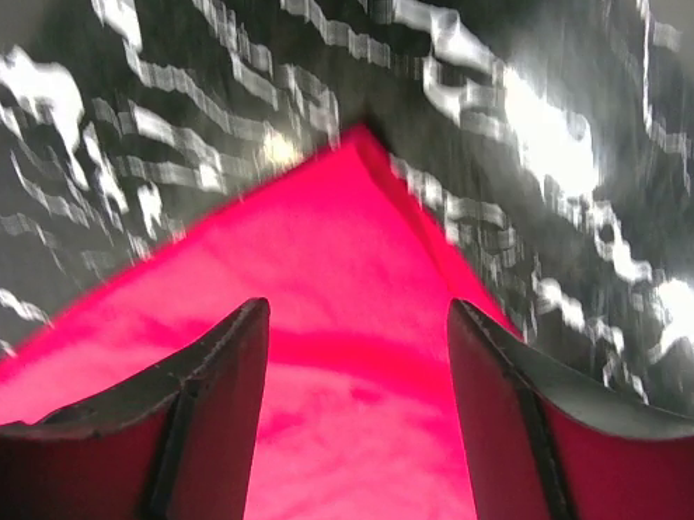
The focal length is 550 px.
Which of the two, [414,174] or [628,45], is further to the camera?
[414,174]

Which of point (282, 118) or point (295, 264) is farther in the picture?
point (295, 264)

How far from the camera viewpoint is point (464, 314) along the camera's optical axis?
134 mm

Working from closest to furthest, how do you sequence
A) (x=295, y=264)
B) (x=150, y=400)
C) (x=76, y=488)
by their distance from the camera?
(x=76, y=488) → (x=150, y=400) → (x=295, y=264)

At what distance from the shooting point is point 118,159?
243 mm

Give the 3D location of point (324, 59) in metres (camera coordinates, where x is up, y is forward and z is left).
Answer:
(0.076, 0.205, 0.008)

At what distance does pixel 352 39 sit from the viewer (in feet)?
0.65

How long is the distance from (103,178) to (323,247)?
4.13 inches

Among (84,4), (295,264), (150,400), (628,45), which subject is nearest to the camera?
(150,400)

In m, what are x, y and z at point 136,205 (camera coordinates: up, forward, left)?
(0.025, 0.255, 0.097)

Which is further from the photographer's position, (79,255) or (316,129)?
(79,255)

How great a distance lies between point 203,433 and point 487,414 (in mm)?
53

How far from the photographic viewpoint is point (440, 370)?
273mm

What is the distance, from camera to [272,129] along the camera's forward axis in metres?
0.22

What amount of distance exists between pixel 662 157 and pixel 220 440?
0.19 meters

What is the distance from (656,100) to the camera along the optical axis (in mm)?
194

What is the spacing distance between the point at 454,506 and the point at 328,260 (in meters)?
0.19

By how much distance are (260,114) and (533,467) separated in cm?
17.9

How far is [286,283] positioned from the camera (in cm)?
25.9

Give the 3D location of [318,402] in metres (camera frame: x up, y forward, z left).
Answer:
(-0.077, 0.298, 0.015)

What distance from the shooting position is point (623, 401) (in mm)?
82

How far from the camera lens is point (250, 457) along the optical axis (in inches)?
5.10
